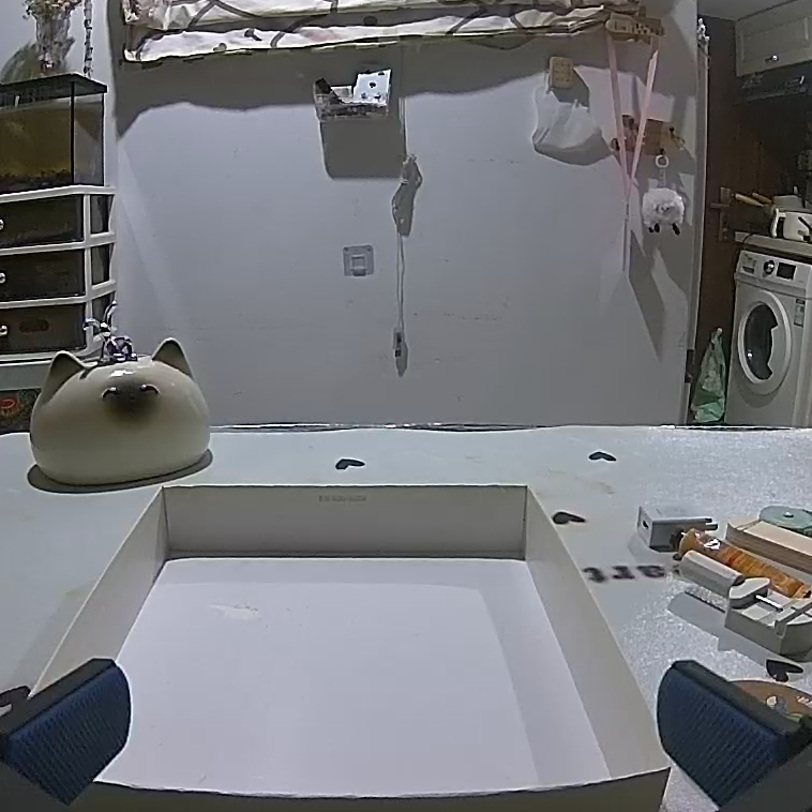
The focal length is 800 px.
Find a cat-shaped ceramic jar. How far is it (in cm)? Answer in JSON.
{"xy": [113, 421], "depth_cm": 68.7}
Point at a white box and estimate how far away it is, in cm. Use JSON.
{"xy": [369, 678], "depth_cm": 42.9}
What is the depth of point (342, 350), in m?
1.518
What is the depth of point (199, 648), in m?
0.453
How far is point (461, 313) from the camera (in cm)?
150.6
